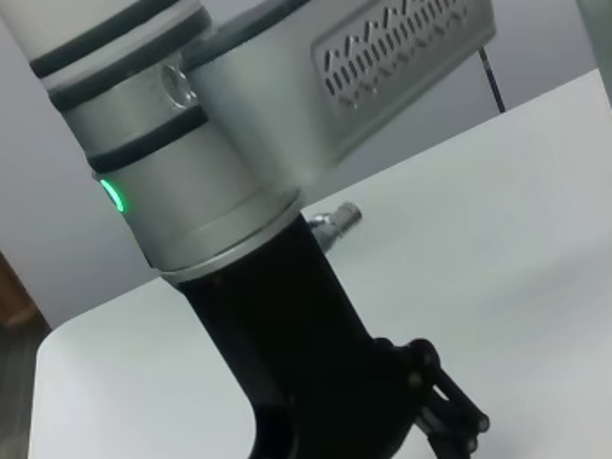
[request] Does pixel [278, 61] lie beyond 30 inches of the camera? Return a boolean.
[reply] False
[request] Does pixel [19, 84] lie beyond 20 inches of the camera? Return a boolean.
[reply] True
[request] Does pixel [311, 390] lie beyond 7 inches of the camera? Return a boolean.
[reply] True
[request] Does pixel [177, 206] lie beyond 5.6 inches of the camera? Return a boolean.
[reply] True
